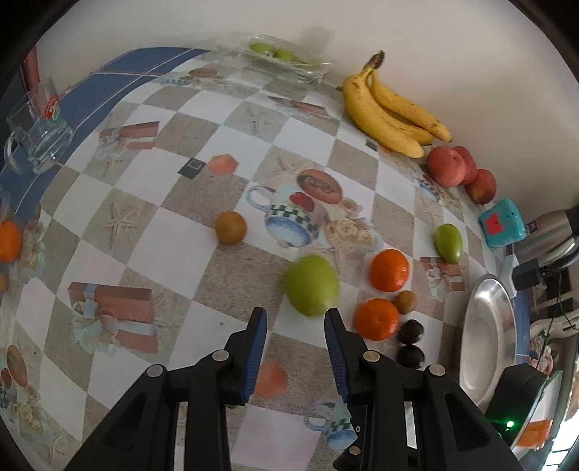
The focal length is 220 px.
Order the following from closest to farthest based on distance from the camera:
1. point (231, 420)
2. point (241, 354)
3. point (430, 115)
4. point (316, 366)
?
point (241, 354) → point (231, 420) → point (316, 366) → point (430, 115)

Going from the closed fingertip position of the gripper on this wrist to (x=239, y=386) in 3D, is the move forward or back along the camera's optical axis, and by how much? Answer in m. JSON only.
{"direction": "back", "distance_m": 0.068}

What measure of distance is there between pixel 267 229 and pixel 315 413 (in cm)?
16.6

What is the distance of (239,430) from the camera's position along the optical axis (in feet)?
0.428

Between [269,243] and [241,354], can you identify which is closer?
[241,354]

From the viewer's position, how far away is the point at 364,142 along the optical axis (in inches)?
11.16

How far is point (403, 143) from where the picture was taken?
28.1 cm

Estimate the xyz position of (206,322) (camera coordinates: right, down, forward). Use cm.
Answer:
(-6.6, 5.2, 15.5)

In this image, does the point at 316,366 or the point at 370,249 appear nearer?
the point at 316,366

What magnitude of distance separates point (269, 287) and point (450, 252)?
0.756ft

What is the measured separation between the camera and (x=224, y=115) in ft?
0.746

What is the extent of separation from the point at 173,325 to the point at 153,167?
0.157 meters

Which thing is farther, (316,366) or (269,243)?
(269,243)

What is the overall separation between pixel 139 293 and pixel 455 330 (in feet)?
1.160

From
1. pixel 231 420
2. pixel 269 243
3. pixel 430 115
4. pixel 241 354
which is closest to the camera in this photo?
pixel 241 354

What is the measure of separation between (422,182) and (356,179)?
14.0 cm

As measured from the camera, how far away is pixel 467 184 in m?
0.357

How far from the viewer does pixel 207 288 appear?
0.540 feet

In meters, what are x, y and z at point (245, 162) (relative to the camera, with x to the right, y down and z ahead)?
(-0.050, -0.096, 0.214)

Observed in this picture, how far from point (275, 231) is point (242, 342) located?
130 millimetres

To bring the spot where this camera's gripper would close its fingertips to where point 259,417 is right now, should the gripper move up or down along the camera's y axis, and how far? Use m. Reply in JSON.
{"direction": "down", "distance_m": 0.092}

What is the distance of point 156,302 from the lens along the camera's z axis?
14.8cm

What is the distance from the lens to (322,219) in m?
0.217

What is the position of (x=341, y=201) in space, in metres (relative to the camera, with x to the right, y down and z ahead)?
(0.052, -0.058, 0.233)

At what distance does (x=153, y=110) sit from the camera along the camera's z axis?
0.663 feet

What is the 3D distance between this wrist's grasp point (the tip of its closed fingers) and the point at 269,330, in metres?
0.048

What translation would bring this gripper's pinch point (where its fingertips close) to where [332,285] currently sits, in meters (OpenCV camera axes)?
(0.029, -0.012, 0.032)
